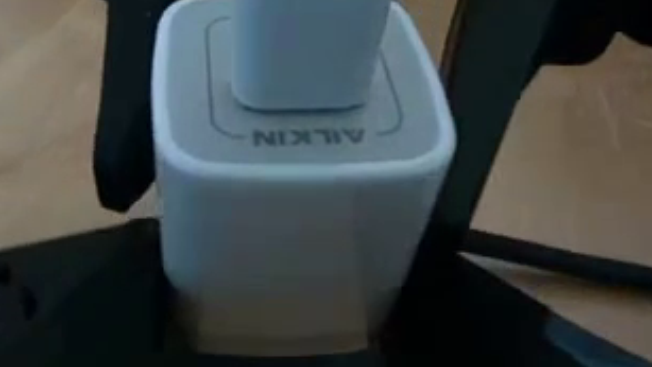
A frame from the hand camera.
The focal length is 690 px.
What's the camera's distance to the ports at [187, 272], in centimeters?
8.4 centimeters.
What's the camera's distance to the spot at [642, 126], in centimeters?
38.1 centimeters.
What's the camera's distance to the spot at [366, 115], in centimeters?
8.0 centimeters.
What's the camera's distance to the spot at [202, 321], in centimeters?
9.0 centimeters.
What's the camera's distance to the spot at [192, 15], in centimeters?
8.5 centimeters.
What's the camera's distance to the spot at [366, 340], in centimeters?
9.8 centimeters.
